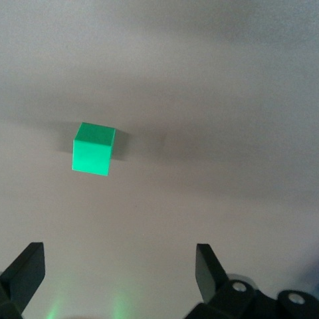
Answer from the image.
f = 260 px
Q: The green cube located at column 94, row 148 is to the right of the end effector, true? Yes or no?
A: no
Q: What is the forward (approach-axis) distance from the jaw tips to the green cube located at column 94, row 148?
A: It's 7.9 cm.
